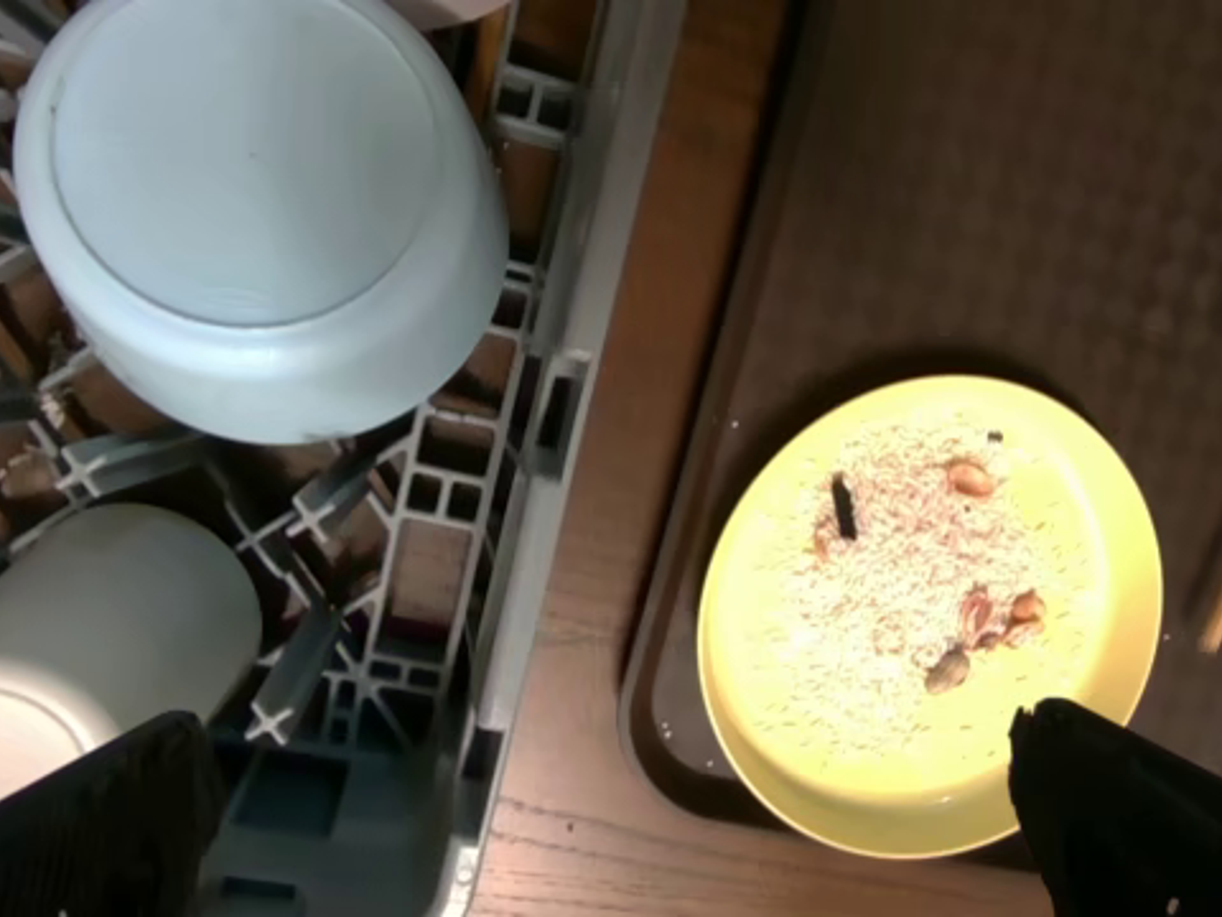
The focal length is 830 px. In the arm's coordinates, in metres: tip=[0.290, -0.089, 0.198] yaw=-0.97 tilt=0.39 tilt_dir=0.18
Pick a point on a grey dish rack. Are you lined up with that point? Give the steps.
Grey dish rack: pixel (388, 526)
Where the gripper would land: (525, 554)
Offset right in the image ≈ -0.039 m
Offset up in the image ≈ -0.008 m, after correcting for the viewing angle (in raw pixels, the point is above the landing spot)
Image right, in the arm's axes = (cos(yaw), sin(yaw)) = (cos(-0.97), sin(-0.97)) = (0.565, -0.825)
Image up, in the arm's axes = (-sin(yaw), cos(yaw)) = (0.825, 0.565)
Move = offset right * image right + offset up * image up = -0.039 * (0.565, -0.825) + (-0.008) * (0.825, 0.565) = (-0.029, 0.028) m
Target = tip + move = (0.290, -0.089) + (-0.029, 0.028) = (0.261, -0.061) m
Length of the move = sqrt((-0.029)^2 + 0.028^2) = 0.040 m
Lined up (within 0.02 m)? 0.040 >= 0.02, so no
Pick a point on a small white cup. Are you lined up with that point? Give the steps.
Small white cup: pixel (105, 638)
Where the gripper would land: (525, 554)
Offset right in the image ≈ -0.102 m
Offset up in the image ≈ -0.023 m
Image right, in the arm's axes = (cos(yaw), sin(yaw)) = (cos(-0.97), sin(-0.97)) = (0.565, -0.825)
Image up, in the arm's axes = (-sin(yaw), cos(yaw)) = (0.825, 0.565)
Move = offset right * image right + offset up * image up = -0.102 * (0.565, -0.825) + (-0.023) * (0.825, 0.565) = (-0.077, 0.071) m
Target = tip + move = (0.290, -0.089) + (-0.077, 0.071) = (0.213, -0.018) m
Length of the move = sqrt((-0.077)^2 + 0.071^2) = 0.105 m
Lined up (within 0.02 m)? 0.105 >= 0.02, so no
